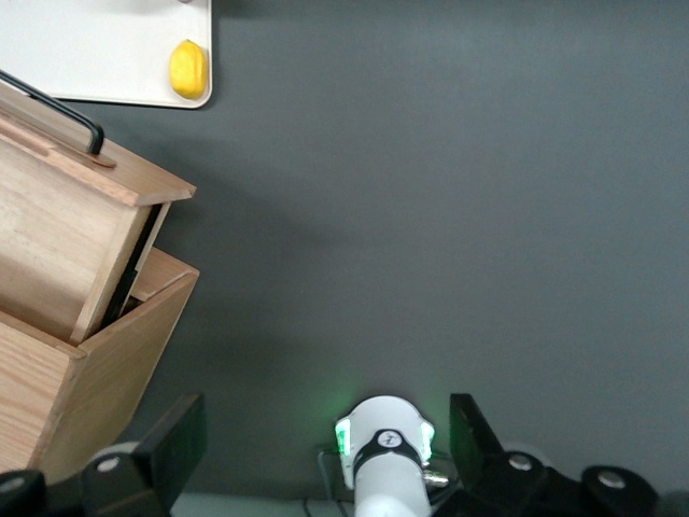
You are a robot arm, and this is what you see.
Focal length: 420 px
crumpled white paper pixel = Crumpled white paper not found.
